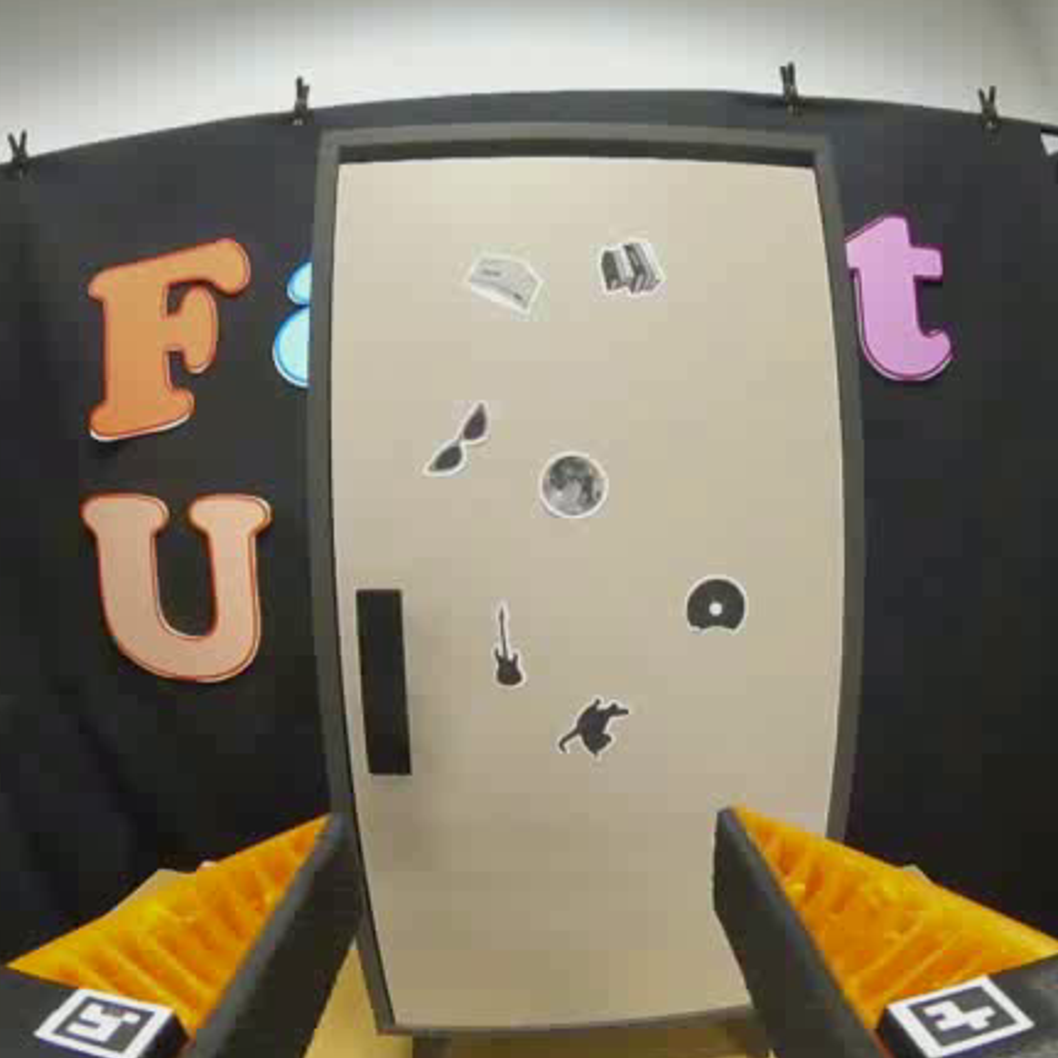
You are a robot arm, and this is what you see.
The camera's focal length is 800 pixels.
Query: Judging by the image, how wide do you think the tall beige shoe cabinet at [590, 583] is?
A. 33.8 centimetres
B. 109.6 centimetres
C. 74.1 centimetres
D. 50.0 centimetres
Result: A
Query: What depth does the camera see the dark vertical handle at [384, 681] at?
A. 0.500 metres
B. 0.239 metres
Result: A
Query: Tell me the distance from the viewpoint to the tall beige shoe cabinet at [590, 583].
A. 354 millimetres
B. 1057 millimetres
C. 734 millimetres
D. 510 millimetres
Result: D
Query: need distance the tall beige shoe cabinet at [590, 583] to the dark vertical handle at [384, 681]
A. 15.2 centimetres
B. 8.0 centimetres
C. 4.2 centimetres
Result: A
